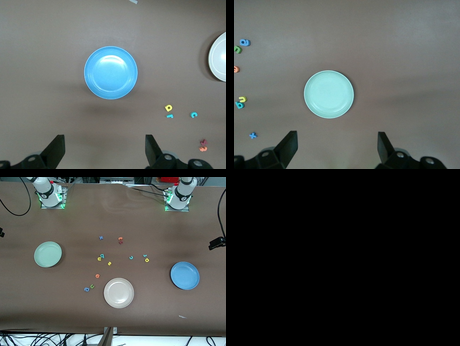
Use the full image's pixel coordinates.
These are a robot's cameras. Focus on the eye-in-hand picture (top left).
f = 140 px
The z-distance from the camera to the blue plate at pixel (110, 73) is 525 mm.
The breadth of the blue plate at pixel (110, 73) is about 200 mm.
